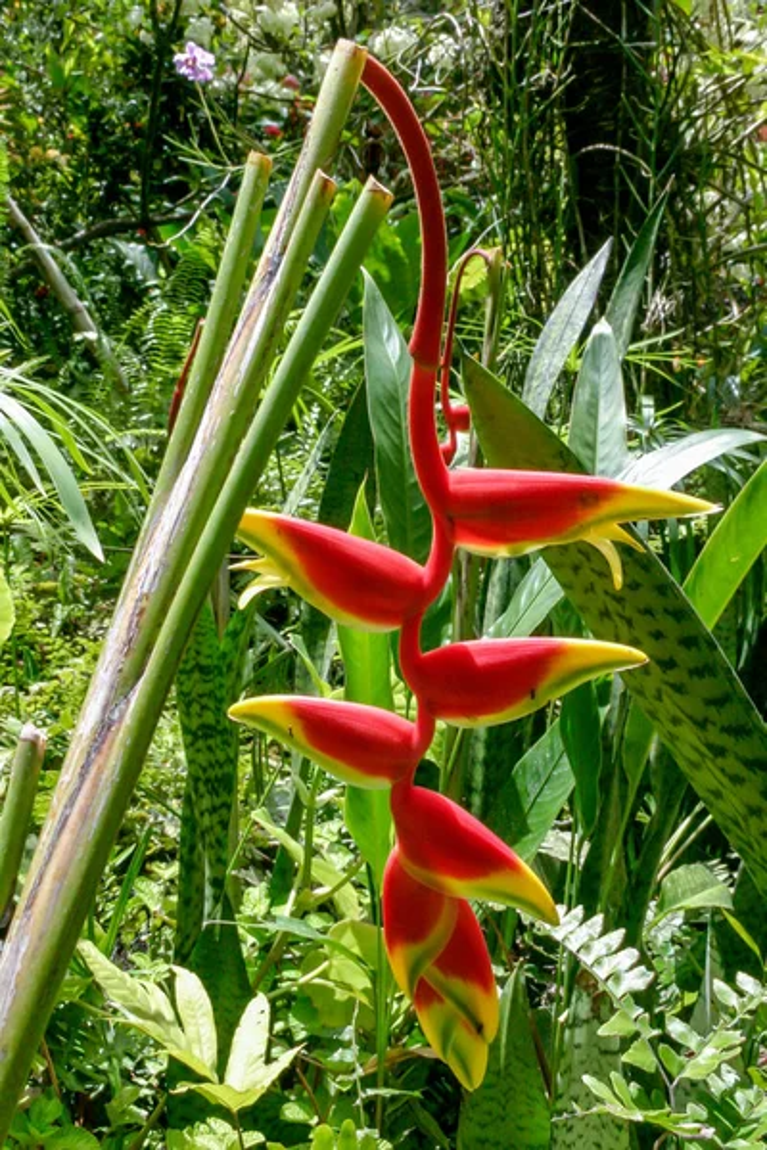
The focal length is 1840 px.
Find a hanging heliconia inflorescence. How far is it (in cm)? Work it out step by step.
Pixel: (445, 671)
Edges: (399, 89), (453, 1070)
Apparent size = √((453 - 399)² + (1070 - 89)²) = 982 px
True size ≈ 47.9 cm
Depth = focal length · true size / apparent size = 1840 · 47.9 / 982 = 89.8 cm
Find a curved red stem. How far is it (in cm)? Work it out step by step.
Pixel: (428, 282)
Edges: (371, 56), (440, 512)
Apparent size = √((440 - 371)² + (512 - 56)²) = 461 px
True size ≈ 21.7 cm
Depth = focal length · true size / apparent size = 1840 · 21.7 / 461 = 86.6 cm
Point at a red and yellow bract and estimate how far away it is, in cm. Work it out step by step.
Pixel: (509, 675)
Edges: (411, 689), (643, 654)
Apparent size = √((643 - 411)² + (689 - 654)²) = 235 px
True size ≈ 11.4 cm
Depth = focal length · true size / apparent size = 1840 · 11.4 / 235 = 89.3 cm
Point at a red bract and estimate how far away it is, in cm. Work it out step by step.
Pixel: (553, 510)
Edges: (445, 510), (716, 508)
Apparent size = √((716 - 445)² + (510 - 508)²) = 271 px
True size ≈ 13.1 cm
Depth = focal length · true size / apparent size = 1840 · 13.1 / 271 = 88.9 cm
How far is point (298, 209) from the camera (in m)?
0.819
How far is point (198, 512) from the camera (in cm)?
78.7
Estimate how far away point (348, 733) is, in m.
0.906
